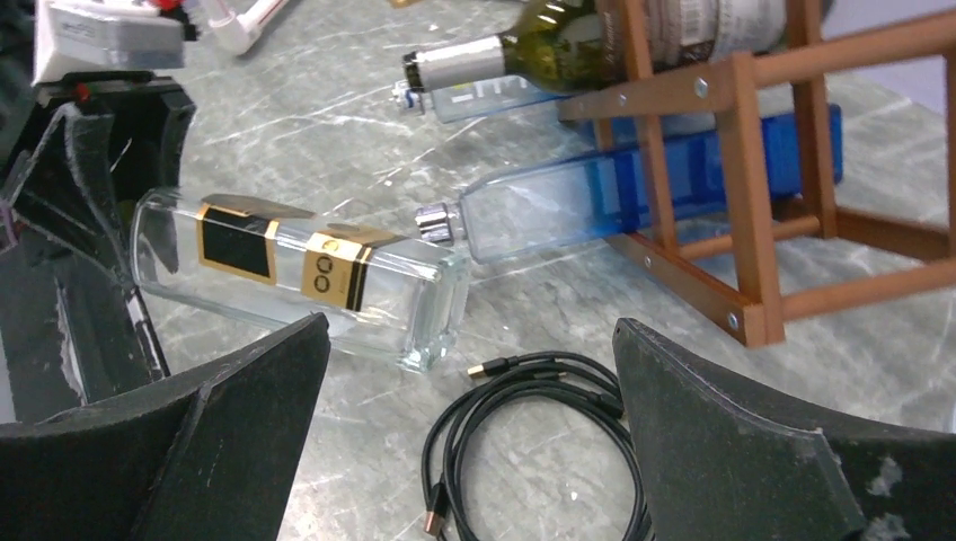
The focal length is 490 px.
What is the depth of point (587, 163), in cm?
34.6
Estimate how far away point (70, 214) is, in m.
0.304
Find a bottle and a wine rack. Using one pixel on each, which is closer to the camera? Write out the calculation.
Bottle: at (240, 256), depth: about 26.8 cm
Wine rack: at (715, 87), depth: about 19.6 cm
Compare the depths: 19.6 < 26.8
Answer: wine rack
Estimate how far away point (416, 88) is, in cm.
34.5
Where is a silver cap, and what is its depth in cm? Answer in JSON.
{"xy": [433, 220], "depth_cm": 36.0}
